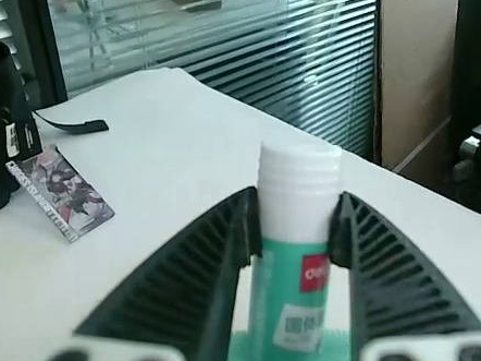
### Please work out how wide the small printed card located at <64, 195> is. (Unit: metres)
0.048 metres.

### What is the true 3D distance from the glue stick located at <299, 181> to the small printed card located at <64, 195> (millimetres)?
430 millimetres.

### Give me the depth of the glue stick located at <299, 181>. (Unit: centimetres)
13.1 centimetres.

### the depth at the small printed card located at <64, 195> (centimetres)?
48.5 centimetres.

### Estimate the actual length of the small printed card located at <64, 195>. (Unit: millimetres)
94 millimetres.

